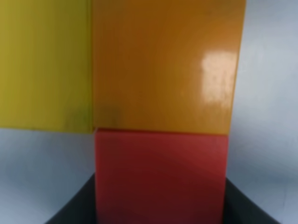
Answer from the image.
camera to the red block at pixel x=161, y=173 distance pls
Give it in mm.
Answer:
78 millimeters.
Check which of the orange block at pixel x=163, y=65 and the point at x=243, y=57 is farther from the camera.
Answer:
The point at x=243, y=57.
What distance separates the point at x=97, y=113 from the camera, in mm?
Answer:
76 millimeters.
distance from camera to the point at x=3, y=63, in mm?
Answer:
80 millimeters.
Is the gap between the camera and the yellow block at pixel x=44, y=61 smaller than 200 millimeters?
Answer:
Yes.
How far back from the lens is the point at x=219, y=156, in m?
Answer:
0.077 meters.
